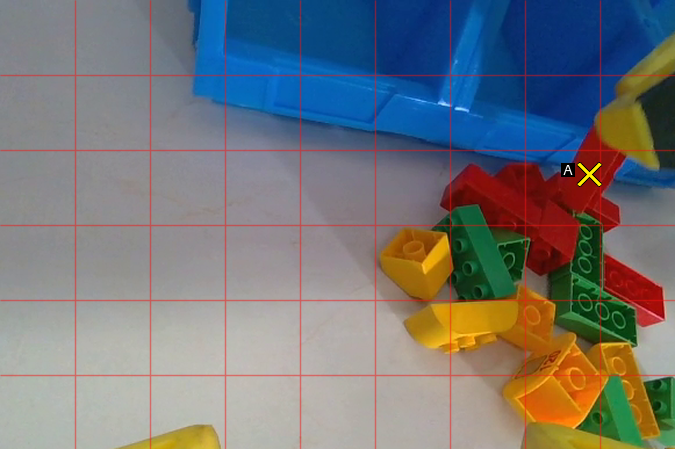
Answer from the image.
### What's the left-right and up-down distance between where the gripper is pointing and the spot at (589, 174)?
Right: 133 millimetres and up: 10 millimetres.

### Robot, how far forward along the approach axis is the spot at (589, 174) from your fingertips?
About 205 millimetres.

